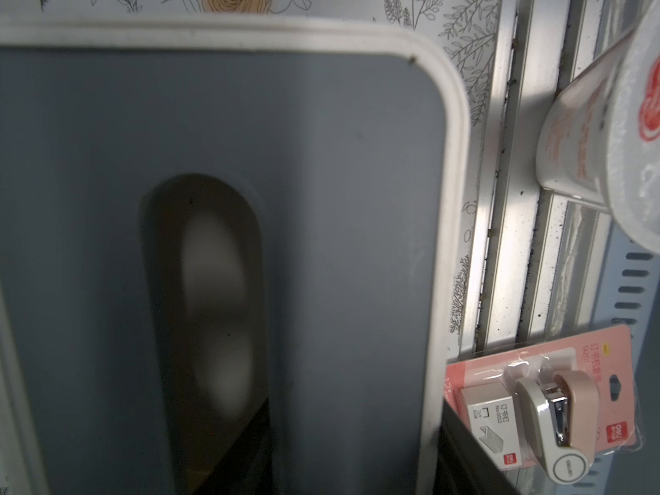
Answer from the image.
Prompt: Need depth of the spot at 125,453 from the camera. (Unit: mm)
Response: 82 millimeters.

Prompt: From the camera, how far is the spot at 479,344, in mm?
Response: 195 millimeters.

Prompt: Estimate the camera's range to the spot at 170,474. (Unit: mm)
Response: 83 millimeters.

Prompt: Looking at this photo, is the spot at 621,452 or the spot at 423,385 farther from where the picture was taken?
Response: The spot at 621,452.

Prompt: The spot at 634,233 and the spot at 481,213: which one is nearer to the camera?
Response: The spot at 634,233.

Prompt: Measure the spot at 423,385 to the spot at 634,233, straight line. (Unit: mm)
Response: 83 millimeters.

